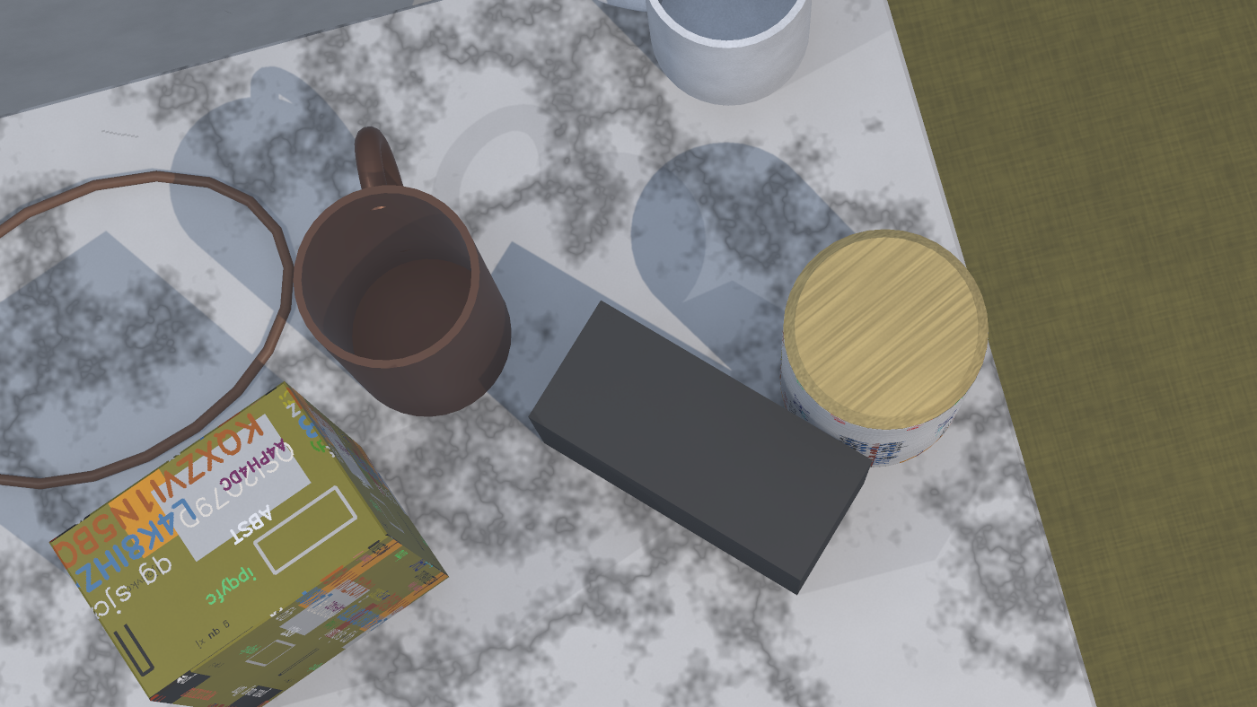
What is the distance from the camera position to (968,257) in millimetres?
1914

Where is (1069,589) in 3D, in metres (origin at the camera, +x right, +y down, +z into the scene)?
(0.354, 0.190, 1.860)

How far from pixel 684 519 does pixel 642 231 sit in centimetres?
13.0

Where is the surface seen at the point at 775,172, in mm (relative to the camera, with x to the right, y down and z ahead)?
(61, -75, 962)

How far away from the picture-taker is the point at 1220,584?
1.855 m

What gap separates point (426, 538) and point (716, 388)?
0.146m

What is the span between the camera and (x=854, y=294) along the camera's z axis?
83.9cm

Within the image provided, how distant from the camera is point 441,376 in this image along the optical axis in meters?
0.878

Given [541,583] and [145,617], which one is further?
[541,583]

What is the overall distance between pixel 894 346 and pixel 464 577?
21.4 cm

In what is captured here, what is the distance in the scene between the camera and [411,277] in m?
0.958

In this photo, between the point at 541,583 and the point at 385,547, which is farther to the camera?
the point at 541,583

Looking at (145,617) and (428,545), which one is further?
(428,545)

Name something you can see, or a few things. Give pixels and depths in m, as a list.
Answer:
- mug (401, 292): 0.957 m
- can (883, 343): 0.835 m

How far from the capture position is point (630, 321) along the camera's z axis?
88.3 cm

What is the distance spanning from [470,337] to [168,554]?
0.475 ft

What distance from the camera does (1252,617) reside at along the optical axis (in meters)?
1.849

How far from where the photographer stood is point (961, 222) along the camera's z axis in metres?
1.920
